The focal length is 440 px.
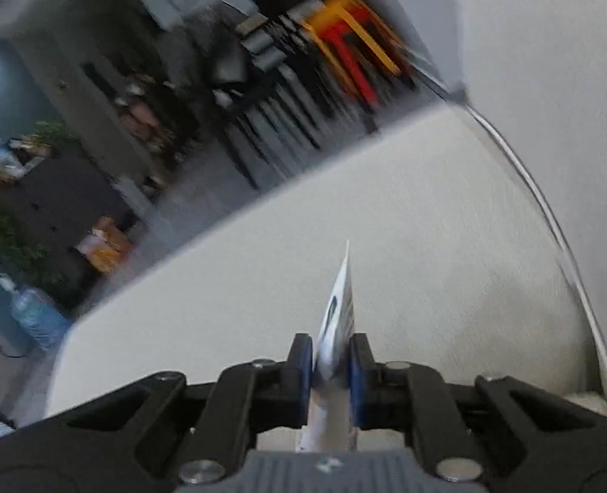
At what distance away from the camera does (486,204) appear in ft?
0.899

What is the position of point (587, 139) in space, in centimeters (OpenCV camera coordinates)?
(12.0, -4.6, 15.5)

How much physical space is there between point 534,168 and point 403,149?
127 millimetres

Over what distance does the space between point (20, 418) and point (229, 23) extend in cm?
226.9

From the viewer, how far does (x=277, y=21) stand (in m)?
2.103

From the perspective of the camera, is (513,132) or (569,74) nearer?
(569,74)

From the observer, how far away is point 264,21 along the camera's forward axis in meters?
2.099

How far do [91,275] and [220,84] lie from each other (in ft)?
6.218

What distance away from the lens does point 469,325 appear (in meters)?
0.251

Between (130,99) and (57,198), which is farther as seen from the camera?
(130,99)

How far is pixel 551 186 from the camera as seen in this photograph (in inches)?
8.60

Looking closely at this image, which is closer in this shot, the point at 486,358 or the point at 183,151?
the point at 486,358

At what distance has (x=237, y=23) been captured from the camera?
1.669m

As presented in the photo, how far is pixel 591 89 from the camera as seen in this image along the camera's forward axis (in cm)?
13.9

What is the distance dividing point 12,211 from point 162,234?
1.093 meters

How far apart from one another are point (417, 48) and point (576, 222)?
1611 millimetres

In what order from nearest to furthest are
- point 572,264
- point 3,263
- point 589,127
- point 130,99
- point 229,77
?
point 589,127, point 572,264, point 229,77, point 3,263, point 130,99

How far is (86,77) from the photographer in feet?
14.210

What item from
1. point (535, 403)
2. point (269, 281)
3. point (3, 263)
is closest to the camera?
point (535, 403)

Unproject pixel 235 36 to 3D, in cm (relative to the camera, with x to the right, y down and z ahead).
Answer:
(-29.6, -87.8, 169.5)

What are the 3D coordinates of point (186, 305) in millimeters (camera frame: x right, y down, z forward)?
(-107, 53, 392)

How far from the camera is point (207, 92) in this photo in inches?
69.96

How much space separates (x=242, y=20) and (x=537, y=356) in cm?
181.4
